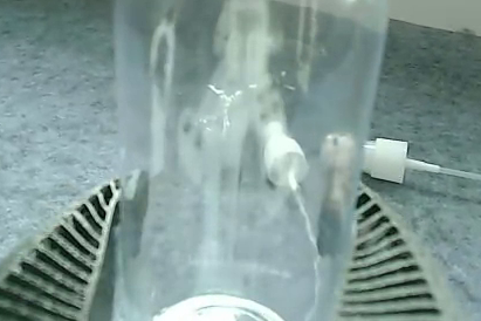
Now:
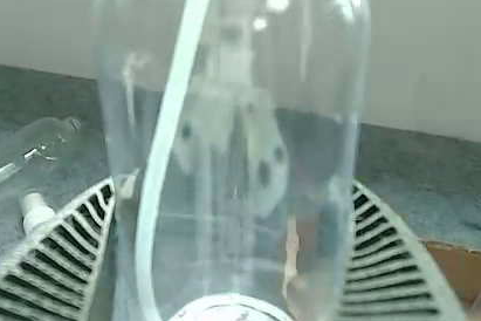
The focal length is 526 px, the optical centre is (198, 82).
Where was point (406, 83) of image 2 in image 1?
out of view
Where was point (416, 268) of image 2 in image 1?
on the gripper
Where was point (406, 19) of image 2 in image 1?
out of view
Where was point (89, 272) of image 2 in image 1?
moved
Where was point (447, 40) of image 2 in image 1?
out of view
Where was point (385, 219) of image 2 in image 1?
on the gripper
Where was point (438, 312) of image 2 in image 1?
on the gripper
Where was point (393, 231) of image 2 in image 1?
on the gripper
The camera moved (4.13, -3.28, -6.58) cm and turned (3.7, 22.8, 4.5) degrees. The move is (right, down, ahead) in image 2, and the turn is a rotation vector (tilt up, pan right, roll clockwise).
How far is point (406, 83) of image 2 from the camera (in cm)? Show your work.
In image 1: out of view, so can't triangulate
Depth by eye: about 52.7 cm
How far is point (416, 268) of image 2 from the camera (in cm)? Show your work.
In image 1: it moves with the camera, so can't triangulate
Depth by eye: about 11.9 cm
